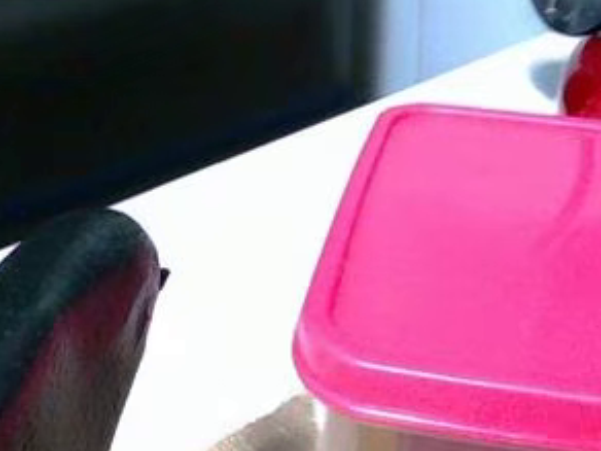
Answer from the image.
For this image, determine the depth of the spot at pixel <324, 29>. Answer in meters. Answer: Roughly 0.534 m
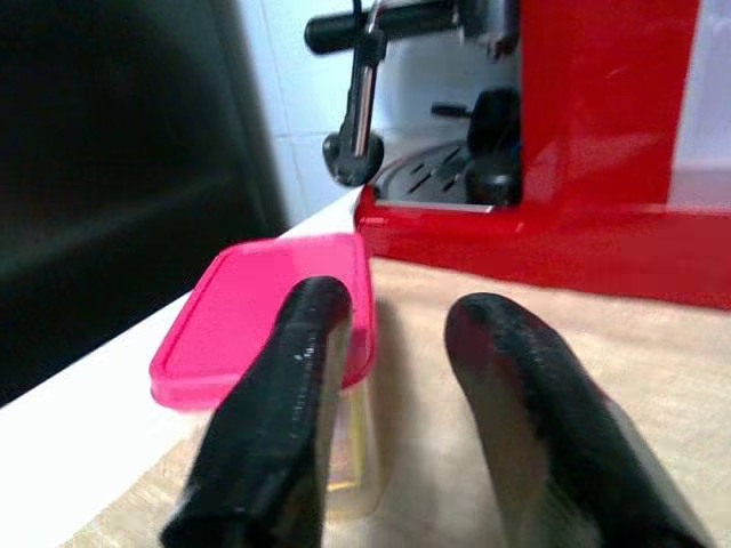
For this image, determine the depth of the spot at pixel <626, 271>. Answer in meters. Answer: Roughly 0.223 m
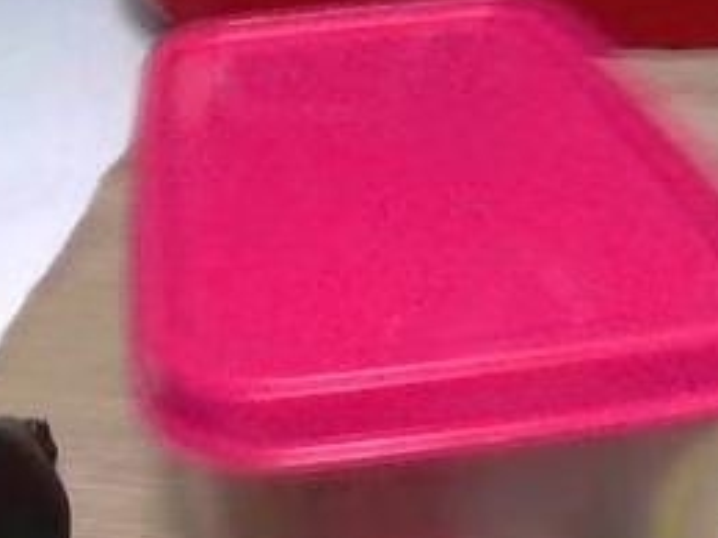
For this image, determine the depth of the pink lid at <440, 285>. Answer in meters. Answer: Roughly 0.116 m
